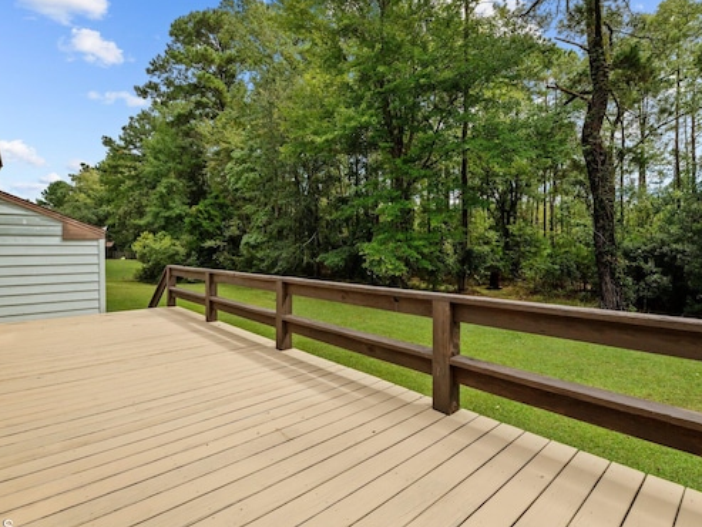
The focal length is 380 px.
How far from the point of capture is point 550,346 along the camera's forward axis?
5724mm

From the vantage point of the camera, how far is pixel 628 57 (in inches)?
331

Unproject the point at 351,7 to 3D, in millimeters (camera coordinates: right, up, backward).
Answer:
(-13, 6456, -9401)

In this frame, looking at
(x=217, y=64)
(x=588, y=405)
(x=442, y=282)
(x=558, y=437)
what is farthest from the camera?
(x=217, y=64)

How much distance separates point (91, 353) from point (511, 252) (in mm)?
11931

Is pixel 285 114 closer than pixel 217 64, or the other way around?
pixel 285 114

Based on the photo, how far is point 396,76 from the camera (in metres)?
9.19

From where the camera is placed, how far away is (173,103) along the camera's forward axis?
51.0 feet

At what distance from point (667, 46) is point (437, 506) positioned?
45.8 feet

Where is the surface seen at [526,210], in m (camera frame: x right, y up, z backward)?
(6.90, 2.15, -15.24)

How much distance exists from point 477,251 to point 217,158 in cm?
1003

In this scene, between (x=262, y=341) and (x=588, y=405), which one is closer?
(x=588, y=405)

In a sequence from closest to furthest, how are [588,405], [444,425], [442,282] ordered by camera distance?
[588,405], [444,425], [442,282]

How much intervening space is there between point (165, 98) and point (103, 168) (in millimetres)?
4846

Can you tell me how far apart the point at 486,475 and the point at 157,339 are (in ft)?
12.7

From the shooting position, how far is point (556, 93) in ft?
50.2

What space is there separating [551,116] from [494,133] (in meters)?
1.26

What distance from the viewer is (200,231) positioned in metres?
14.6

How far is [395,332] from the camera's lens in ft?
20.9

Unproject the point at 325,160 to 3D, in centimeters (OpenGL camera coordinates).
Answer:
(-83, 329, -1196)

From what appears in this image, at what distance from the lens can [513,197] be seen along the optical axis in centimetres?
1397

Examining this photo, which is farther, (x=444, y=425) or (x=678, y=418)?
(x=444, y=425)

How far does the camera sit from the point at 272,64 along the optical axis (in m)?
12.3
